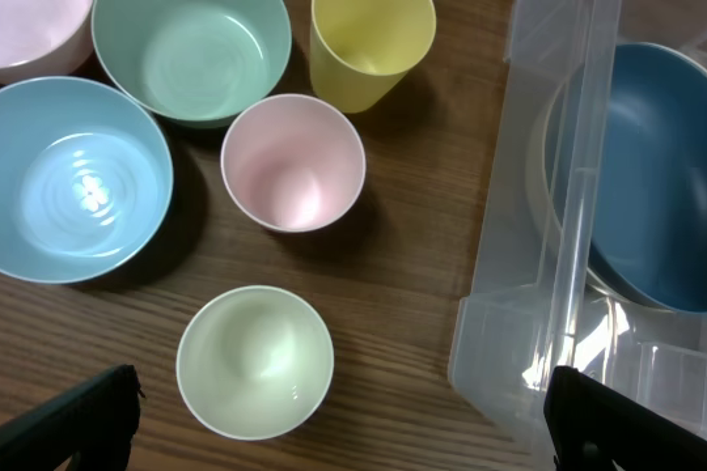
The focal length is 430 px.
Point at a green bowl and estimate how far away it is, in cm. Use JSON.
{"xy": [191, 52], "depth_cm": 30.5}
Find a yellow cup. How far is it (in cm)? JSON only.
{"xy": [372, 37], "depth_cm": 31.3}
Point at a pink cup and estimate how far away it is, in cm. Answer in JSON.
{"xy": [293, 151], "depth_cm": 29.1}
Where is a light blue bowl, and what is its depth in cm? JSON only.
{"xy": [54, 174], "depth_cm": 27.4}
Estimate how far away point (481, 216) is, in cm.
33.8
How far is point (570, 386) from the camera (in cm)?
8.6
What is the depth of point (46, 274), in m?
0.24
